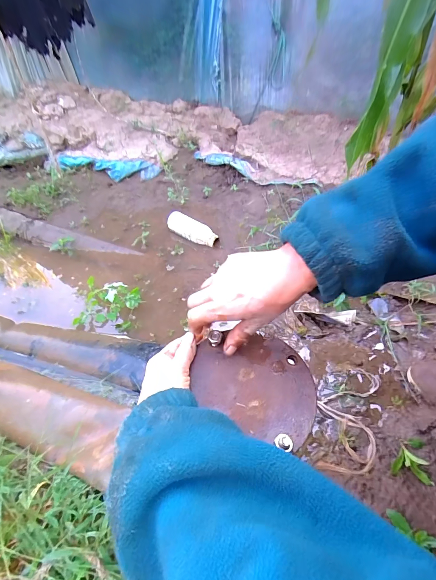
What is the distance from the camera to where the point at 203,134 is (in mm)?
1436

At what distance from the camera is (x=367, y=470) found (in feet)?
1.50

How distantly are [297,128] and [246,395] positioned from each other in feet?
4.84

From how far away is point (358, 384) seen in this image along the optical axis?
1.889 ft

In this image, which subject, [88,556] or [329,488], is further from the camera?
[88,556]

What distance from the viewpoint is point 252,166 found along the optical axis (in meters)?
1.28

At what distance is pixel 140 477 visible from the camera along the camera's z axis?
19.2cm

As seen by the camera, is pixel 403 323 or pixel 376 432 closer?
pixel 376 432

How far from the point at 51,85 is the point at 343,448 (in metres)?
2.25

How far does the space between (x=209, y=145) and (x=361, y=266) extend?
1329 millimetres

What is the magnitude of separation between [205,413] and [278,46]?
6.139 feet

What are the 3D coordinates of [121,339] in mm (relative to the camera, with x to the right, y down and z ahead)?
(-237, 122, 719)

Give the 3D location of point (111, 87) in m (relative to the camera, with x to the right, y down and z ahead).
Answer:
(-0.592, -1.134, 1.626)

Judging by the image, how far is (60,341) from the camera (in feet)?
2.39

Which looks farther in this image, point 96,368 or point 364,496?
point 96,368

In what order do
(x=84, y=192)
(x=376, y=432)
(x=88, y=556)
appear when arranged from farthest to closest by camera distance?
(x=84, y=192) > (x=376, y=432) > (x=88, y=556)

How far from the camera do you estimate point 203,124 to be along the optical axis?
4.934 feet

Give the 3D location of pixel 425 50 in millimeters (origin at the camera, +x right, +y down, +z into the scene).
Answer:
(429, -495, 603)

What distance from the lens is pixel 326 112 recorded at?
144.6 centimetres

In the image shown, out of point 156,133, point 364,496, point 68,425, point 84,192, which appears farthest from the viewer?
point 156,133

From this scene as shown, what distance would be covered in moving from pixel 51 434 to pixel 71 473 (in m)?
0.09

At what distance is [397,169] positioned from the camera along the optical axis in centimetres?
24.4

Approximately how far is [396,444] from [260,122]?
4.755 ft
